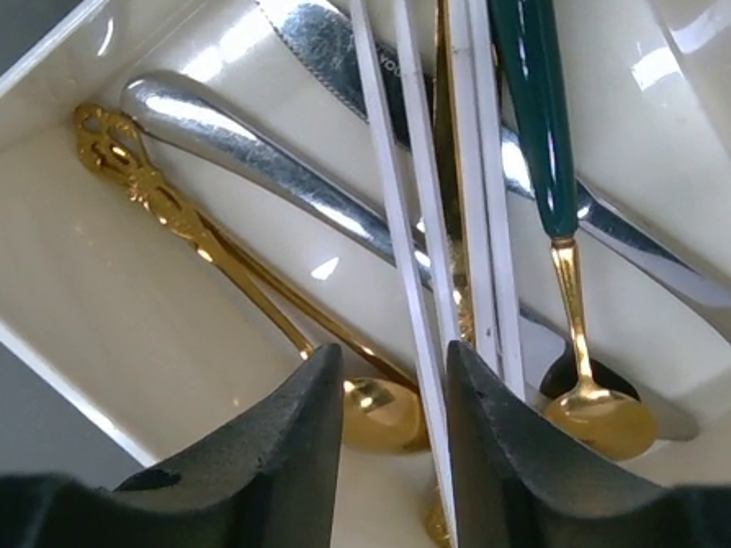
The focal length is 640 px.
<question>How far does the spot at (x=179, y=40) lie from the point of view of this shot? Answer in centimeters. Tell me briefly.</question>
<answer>The distance from the camera to the spot at (x=179, y=40) is 18.2 cm.</answer>
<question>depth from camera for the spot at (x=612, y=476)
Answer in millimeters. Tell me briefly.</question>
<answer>Seen from the camera, the spot at (x=612, y=476) lies at a depth of 74 mm.</answer>
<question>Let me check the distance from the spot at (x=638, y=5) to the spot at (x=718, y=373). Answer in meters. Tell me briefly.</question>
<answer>The straight-line distance between the spot at (x=638, y=5) and the spot at (x=718, y=373) is 0.131 m.</answer>
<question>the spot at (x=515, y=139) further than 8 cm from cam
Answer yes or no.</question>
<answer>yes</answer>
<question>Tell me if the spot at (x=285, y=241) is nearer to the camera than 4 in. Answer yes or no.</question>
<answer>no</answer>
